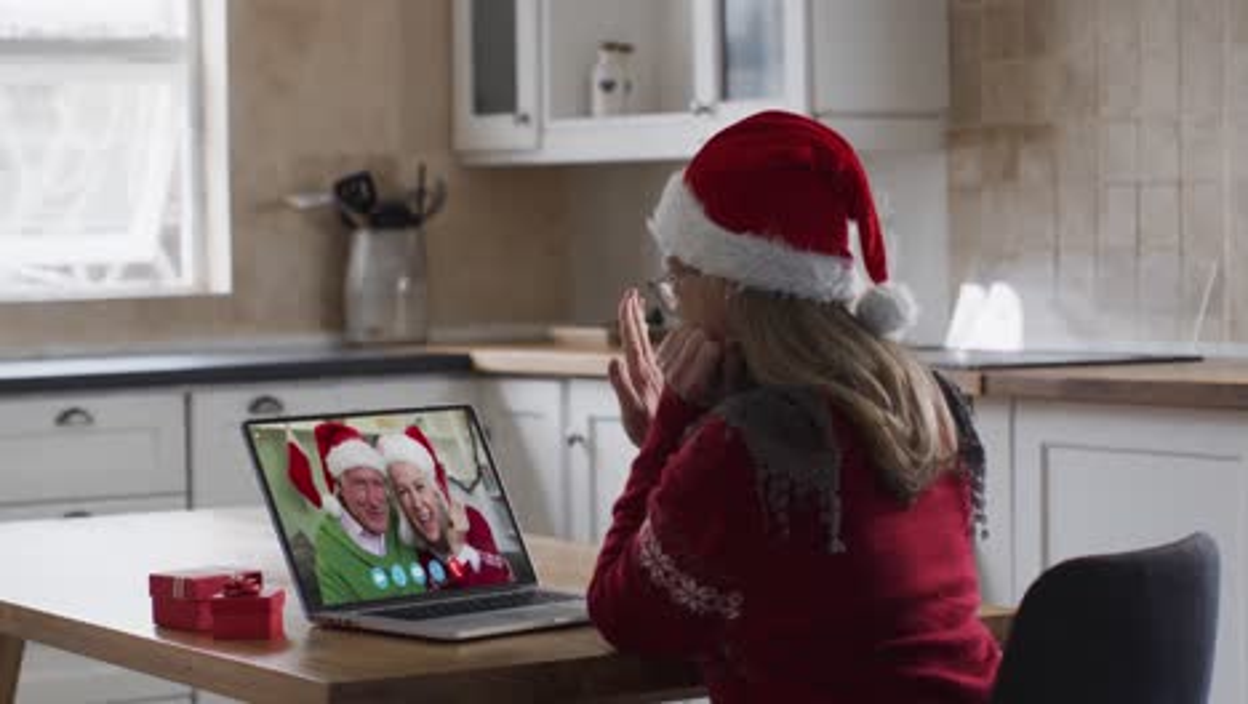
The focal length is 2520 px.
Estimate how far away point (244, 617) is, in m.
2.475
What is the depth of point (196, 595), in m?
2.543
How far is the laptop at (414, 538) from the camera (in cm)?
264.3
